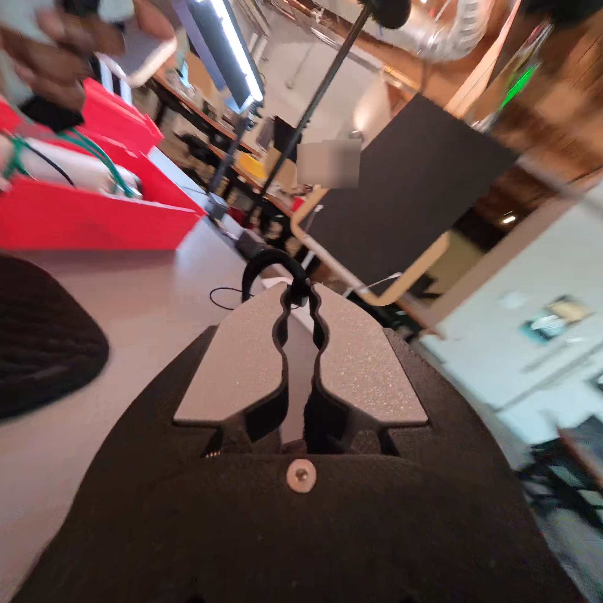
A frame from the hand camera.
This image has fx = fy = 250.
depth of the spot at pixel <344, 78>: 174.9 in.
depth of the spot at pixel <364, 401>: 2.7 in.
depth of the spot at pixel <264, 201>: 83.1 in.
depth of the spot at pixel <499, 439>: 128.3 in.
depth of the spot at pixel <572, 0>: 68.7 in.
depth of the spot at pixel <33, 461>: 7.4 in.
